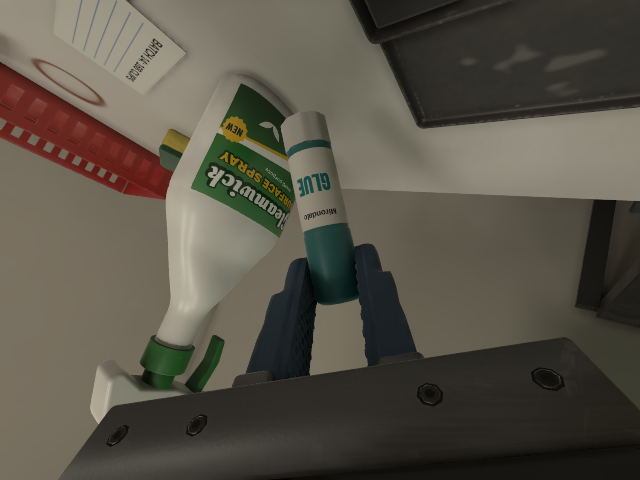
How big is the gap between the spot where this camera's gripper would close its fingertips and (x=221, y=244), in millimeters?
101

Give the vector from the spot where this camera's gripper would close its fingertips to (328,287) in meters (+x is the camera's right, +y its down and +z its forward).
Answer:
(-0.004, 0.008, -0.018)

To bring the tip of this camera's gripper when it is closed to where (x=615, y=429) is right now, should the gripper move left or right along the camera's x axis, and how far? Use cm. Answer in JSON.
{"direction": "right", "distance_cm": 3.6}

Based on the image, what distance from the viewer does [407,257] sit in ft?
2.490

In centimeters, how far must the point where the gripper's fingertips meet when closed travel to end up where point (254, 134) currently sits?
12.5

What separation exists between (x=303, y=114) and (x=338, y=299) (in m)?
0.092

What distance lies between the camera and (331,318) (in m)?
0.820

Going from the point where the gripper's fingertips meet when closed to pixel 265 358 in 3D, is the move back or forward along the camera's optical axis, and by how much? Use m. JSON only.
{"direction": "back", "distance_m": 0.061}

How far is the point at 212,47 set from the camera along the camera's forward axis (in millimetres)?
204

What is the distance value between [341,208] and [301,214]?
0.020m

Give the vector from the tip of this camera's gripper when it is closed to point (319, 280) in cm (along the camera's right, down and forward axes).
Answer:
(-0.9, 0.5, -1.6)

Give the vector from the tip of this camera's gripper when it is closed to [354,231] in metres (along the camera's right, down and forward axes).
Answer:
(0.099, -0.041, 0.734)

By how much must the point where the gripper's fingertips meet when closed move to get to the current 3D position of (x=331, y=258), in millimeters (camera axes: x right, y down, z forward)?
(-3, -6, -18)

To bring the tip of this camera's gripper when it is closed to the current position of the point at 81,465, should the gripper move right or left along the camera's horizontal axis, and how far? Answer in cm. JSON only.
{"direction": "left", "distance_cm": 6.0}

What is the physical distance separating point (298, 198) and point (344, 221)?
0.026m

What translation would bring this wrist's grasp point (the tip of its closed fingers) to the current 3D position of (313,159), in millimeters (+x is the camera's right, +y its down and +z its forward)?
(-11, -54, -13)

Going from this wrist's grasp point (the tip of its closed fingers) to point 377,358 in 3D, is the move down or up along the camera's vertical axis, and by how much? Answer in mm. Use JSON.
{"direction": "down", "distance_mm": 19}

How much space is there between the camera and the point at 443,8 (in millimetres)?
120

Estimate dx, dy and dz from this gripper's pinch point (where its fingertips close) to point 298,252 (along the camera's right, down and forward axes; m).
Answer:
(-0.082, 0.029, 0.834)

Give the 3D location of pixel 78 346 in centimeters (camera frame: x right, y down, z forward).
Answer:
(-67.9, 29.9, 80.5)
